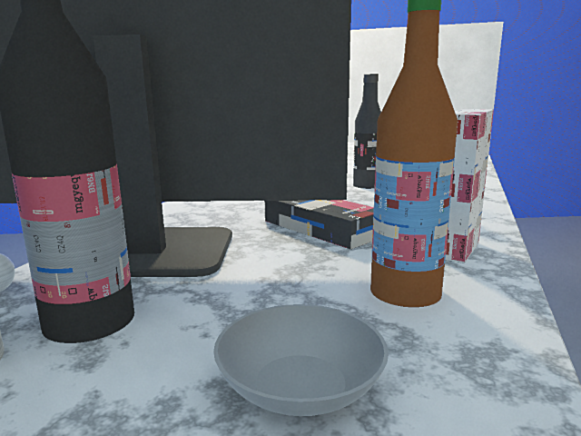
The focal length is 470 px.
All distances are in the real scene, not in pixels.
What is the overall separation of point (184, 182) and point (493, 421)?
17.25 inches

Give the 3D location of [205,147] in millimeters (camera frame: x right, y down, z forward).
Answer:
(-109, -90, 595)

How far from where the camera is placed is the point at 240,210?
0.841 m

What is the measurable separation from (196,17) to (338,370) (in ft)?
1.400

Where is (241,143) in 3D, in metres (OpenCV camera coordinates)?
(-0.062, -0.095, 0.593)

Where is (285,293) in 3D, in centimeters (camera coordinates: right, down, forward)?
(-0.6, 8.4, 51.6)

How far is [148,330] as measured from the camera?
442 millimetres

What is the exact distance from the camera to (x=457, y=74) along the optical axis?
1.504 metres

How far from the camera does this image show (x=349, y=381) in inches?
14.08

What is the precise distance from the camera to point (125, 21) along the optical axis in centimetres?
55.1

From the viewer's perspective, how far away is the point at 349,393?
0.977 ft

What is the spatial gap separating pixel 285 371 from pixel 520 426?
0.553 feet

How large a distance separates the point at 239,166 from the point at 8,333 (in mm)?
316

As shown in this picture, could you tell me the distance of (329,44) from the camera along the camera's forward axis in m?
0.558

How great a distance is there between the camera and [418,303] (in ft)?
1.584

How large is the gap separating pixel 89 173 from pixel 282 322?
0.210 metres

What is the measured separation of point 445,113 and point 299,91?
20.0 centimetres

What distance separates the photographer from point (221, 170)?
1.978 ft
